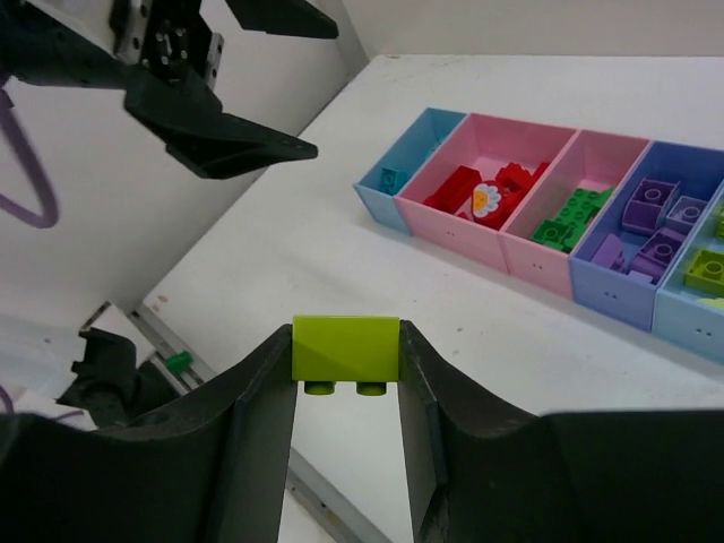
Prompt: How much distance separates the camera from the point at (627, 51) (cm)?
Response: Somewhere near 63.1 centimetres.

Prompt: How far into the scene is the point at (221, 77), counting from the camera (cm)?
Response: Somewhere near 83.2 centimetres.

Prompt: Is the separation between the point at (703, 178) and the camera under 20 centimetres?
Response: No

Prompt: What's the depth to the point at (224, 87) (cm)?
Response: It's 84.4 centimetres away.

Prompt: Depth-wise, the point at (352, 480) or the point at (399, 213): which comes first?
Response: The point at (352, 480) is in front.

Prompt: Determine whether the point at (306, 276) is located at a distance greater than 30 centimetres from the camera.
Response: Yes

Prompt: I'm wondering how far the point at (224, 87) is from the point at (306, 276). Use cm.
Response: 45.5 centimetres or so.

